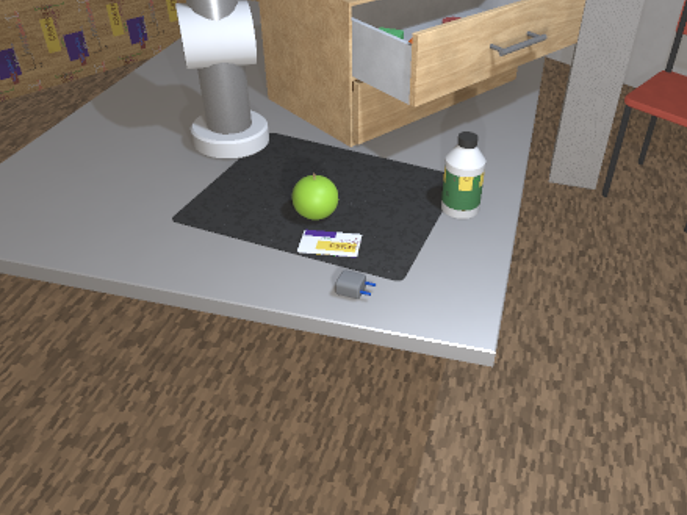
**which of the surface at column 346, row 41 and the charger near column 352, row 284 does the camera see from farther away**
surface at column 346, row 41

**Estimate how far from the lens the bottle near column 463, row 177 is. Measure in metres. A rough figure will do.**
0.97

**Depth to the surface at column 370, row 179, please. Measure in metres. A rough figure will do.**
1.11

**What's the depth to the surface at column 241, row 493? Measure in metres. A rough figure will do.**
1.71

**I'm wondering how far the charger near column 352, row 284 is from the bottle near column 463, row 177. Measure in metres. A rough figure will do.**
0.25

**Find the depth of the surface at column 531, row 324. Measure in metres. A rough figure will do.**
2.13

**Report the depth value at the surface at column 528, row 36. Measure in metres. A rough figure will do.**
1.13

